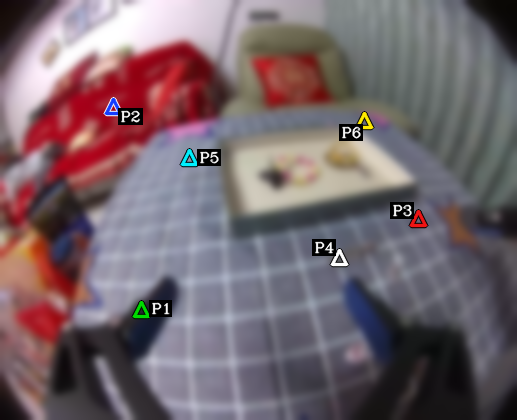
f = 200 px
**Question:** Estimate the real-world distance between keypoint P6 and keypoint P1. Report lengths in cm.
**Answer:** 67.1

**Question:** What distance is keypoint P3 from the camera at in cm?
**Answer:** 22.8

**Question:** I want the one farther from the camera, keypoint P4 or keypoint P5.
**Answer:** keypoint P5

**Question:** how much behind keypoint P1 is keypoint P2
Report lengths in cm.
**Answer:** 100.4

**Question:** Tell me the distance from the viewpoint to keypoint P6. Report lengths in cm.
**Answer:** 50.1

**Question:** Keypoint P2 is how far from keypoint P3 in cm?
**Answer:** 188.7

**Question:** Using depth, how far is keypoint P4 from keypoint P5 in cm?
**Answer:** 33.1

